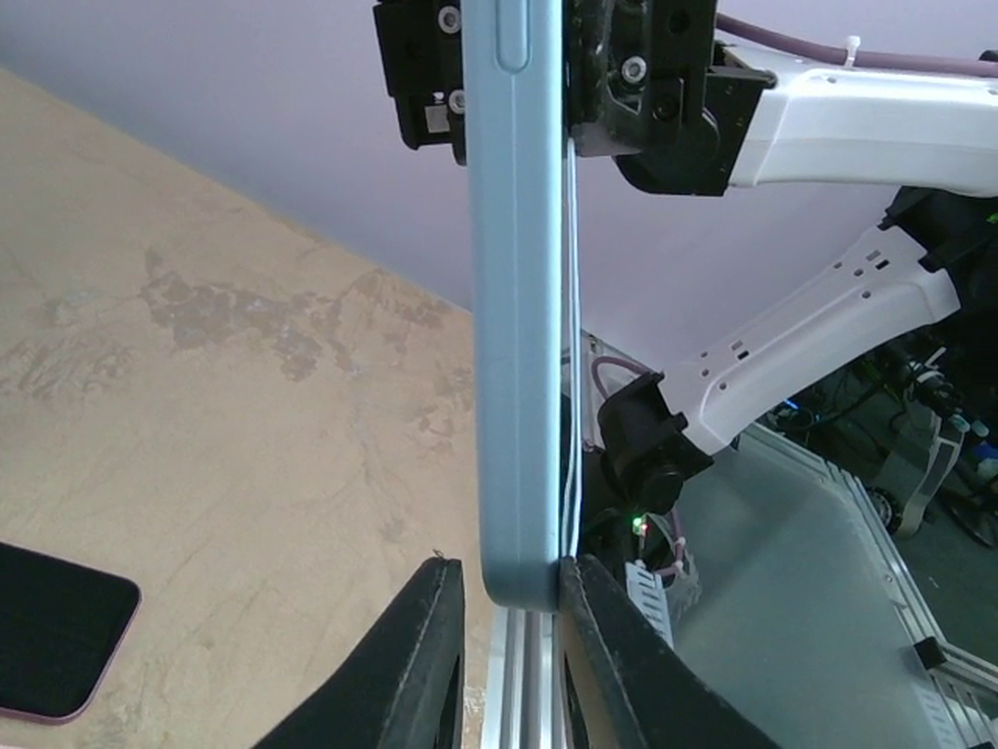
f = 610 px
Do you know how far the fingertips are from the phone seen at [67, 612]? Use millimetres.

309mm.

